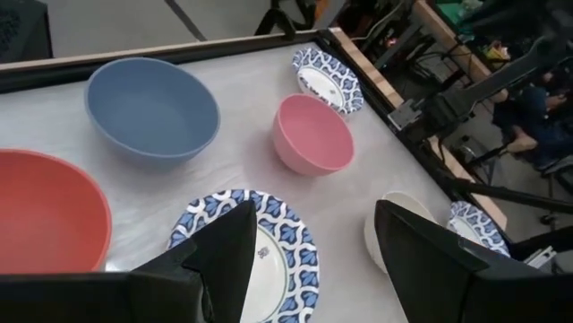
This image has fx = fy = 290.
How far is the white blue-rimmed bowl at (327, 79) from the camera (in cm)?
73.7
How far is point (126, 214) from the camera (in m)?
0.354
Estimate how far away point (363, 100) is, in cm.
80.2
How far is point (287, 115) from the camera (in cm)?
52.4
